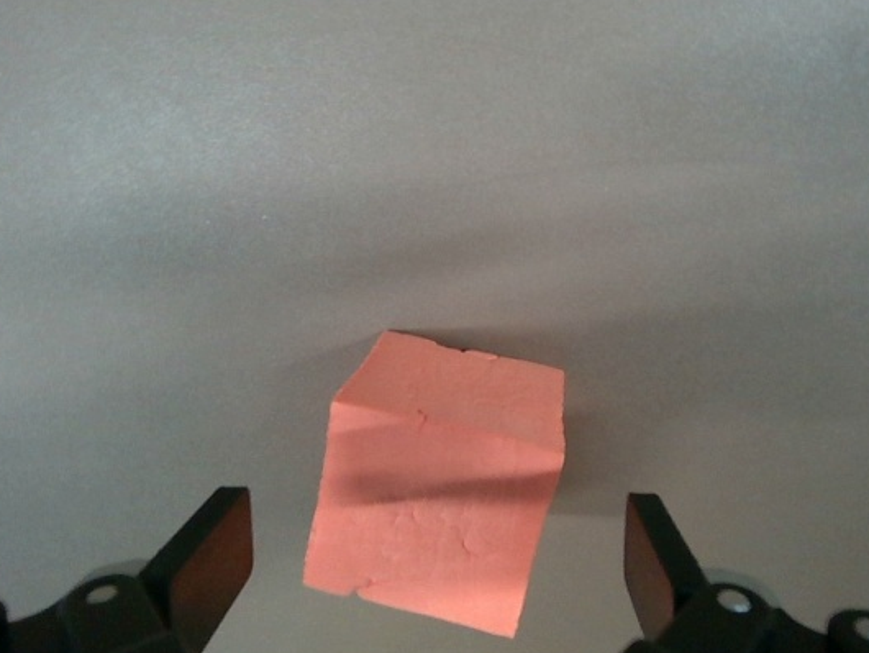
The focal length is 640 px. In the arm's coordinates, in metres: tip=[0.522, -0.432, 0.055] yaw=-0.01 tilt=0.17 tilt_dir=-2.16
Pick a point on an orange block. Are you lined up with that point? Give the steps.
Orange block: pixel (440, 486)
Where the gripper would land: (442, 516)
Error right in the picture ≈ 0.000 m
Error up in the picture ≈ 0.009 m
Picture right, in the arm's axes = (cos(yaw), sin(yaw)) = (cos(-0.01), sin(-0.01)) = (1.000, -0.010)
Picture up, in the arm's axes = (-sin(yaw), cos(yaw)) = (0.010, 1.000)
Move = error right * picture right + error up * picture up = 0.000 * (1.000, -0.010) + 0.009 * (0.010, 1.000) = (0.000, 0.009) m
Target = tip + move = (0.522, -0.432) + (0.000, 0.009) = (0.522, -0.423) m
Length of the move = sqrt(0.000^2 + 0.009^2) = 0.009 m
Lined up (within 0.02 m)? 0.009 < 0.02, so yes
